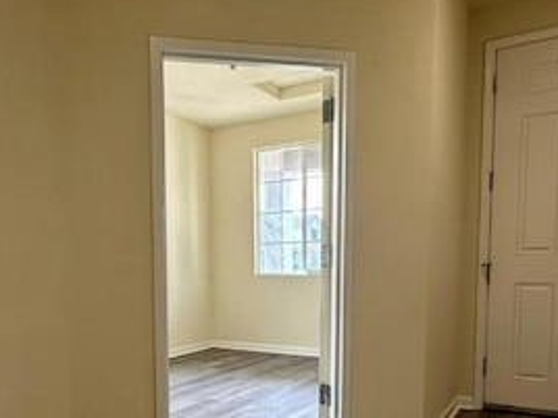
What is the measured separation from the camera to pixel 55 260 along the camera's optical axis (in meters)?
2.28

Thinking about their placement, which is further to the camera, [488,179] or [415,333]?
[488,179]

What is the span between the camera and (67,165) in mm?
2371

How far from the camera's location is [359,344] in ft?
8.91

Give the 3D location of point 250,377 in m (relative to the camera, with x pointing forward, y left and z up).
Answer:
(4.62, 0.25, -1.45)

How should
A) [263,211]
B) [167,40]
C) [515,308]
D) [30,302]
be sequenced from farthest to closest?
[263,211] → [515,308] → [167,40] → [30,302]

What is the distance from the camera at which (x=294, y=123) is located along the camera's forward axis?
20.1ft

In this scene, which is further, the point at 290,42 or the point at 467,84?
the point at 467,84

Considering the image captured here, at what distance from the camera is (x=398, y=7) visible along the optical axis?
9.56 ft

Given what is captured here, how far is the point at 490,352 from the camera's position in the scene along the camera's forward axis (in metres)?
3.68

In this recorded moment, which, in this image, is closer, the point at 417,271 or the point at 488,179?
the point at 417,271

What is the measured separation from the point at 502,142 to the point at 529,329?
1158mm

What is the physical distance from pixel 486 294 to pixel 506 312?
167 mm

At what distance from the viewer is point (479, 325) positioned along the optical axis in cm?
370

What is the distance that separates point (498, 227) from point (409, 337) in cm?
126

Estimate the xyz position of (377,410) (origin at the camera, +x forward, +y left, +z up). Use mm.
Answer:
(2726, -483, -1012)

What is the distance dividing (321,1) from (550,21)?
1.64 metres

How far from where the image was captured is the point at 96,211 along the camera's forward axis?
239cm

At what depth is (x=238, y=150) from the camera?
21.1 feet

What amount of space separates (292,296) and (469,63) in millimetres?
2934

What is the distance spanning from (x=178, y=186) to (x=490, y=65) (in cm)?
328

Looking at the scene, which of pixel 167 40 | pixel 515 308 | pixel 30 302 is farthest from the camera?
pixel 515 308

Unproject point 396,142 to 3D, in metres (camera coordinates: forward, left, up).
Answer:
(2.86, -0.53, 0.28)
